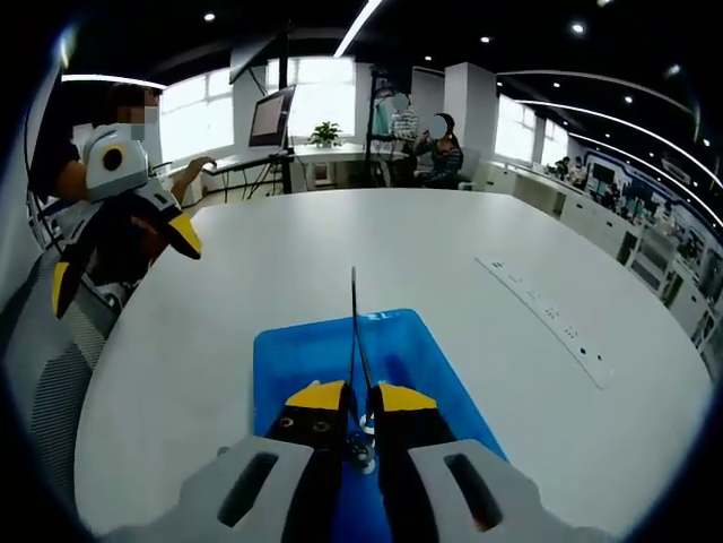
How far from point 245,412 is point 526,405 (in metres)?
0.236

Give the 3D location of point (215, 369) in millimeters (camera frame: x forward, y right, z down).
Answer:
(177, -136, 86)

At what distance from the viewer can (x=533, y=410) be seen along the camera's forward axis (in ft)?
0.474

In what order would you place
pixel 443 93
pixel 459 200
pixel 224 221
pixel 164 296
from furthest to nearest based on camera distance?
pixel 443 93 → pixel 459 200 → pixel 224 221 → pixel 164 296

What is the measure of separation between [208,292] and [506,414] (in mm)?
359

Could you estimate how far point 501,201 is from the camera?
0.736 m

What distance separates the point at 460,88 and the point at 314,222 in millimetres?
4261

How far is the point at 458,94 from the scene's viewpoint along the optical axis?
297.0 centimetres

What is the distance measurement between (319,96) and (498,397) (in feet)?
14.767

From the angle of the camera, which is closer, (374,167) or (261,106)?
(261,106)

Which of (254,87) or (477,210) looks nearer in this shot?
(477,210)

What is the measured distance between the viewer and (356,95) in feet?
10.947

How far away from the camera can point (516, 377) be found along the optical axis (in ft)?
0.580

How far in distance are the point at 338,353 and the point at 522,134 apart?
235.22 inches

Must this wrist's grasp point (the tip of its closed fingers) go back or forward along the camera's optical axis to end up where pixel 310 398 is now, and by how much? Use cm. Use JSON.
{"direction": "back", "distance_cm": 4.0}

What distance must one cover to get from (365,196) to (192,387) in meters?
0.601

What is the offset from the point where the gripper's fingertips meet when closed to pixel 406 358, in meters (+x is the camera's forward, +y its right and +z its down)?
(0.061, 0.031, 0.006)

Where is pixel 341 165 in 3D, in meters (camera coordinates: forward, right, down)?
(2.579, -0.250, -1.292)

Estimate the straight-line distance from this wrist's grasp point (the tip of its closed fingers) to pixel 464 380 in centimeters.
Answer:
10.6

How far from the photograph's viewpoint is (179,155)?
3018 millimetres

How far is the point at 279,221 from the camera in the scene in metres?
0.471

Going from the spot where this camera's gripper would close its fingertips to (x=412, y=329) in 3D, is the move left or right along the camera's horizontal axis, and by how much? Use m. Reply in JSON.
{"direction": "right", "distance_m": 0.034}

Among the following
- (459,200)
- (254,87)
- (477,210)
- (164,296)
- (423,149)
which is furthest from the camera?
(254,87)

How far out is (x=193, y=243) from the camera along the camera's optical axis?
15.9 centimetres

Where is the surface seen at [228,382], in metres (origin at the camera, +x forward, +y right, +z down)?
(0.168, -0.116, 0.092)

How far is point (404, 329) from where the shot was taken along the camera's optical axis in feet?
0.595

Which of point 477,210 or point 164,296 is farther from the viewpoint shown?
point 477,210
